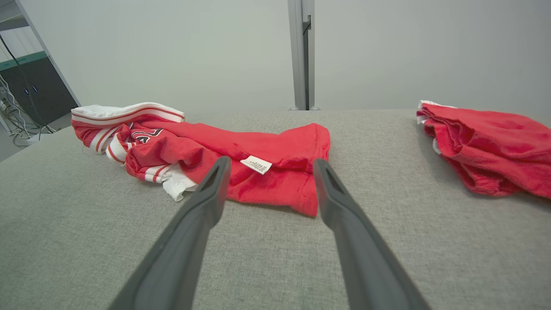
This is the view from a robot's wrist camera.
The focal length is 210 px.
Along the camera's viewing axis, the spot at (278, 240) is 17.7cm out.
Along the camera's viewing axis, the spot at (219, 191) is 8.6cm out.
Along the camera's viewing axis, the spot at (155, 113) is 33.0cm out.
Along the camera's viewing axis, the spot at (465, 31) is 49.4cm out.
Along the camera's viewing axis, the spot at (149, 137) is 26.6cm out.
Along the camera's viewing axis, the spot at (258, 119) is 39.2cm out.
